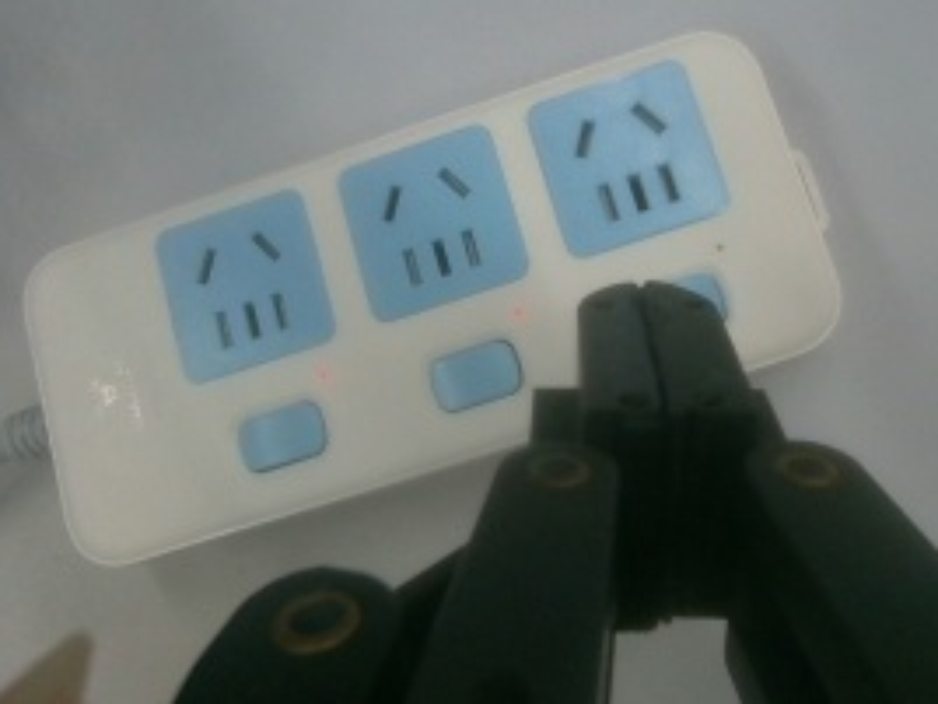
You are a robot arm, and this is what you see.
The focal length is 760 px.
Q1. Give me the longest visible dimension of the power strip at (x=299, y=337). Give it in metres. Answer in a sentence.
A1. At full length, the power strip at (x=299, y=337) measures close to 0.167 metres.

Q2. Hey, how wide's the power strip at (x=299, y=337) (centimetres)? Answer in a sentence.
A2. To grasp the power strip at (x=299, y=337), the gripper must open about 6.9 centimetres.

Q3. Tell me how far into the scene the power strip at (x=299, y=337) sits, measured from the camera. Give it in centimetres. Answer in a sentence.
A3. The depth of the power strip at (x=299, y=337) is 15.6 centimetres.

